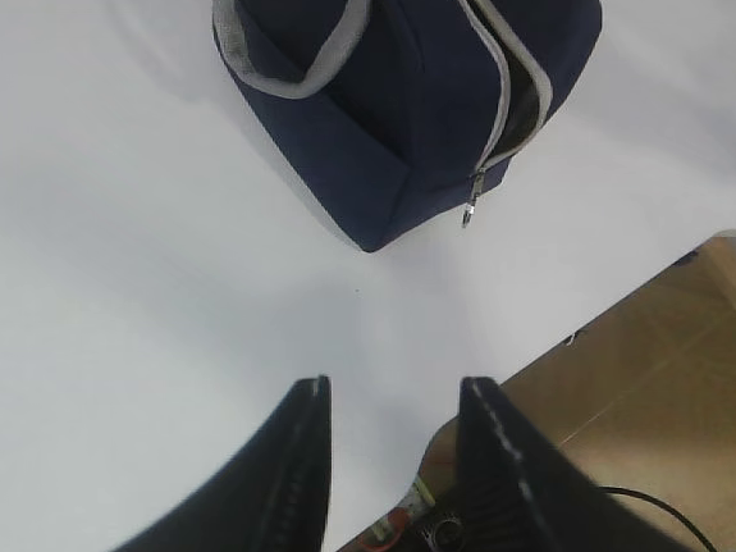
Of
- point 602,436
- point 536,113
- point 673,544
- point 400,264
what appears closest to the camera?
point 673,544

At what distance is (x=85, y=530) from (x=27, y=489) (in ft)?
0.149

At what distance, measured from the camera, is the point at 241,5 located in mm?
395

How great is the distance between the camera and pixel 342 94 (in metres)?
0.397

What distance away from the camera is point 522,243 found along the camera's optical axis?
52.3 centimetres

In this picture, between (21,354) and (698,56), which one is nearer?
(21,354)

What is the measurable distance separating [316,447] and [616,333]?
1354 millimetres

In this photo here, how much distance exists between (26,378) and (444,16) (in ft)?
1.167

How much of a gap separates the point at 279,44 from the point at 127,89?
18.1 centimetres

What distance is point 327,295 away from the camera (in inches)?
19.07

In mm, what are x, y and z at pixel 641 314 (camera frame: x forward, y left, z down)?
(1361, -594, 83)

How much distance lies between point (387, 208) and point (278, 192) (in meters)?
0.113

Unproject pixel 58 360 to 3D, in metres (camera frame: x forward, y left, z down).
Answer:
(0.442, 0.212, 0.057)

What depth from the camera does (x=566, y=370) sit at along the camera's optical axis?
4.244ft

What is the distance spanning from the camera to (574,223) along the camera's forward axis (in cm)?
53.6

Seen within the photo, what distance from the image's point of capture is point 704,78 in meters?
0.608

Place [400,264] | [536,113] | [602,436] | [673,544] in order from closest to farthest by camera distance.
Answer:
[673,544] → [536,113] → [400,264] → [602,436]

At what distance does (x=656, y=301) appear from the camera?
4.512ft

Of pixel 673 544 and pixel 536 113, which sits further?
pixel 536 113

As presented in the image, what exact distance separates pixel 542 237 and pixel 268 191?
9.08 inches

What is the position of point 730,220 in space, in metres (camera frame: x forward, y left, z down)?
(0.562, -0.326, -0.050)

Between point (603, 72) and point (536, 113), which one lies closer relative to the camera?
point (536, 113)

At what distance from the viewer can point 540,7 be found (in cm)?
35.7
